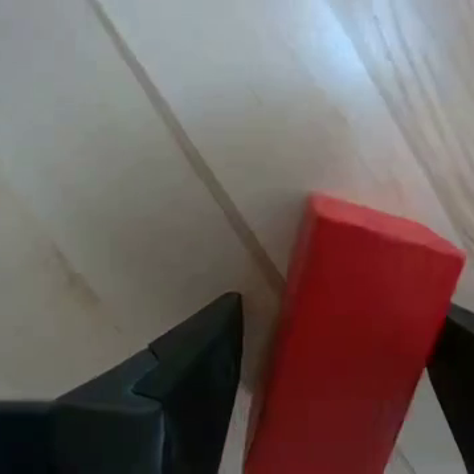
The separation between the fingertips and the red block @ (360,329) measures 29 millimeters.
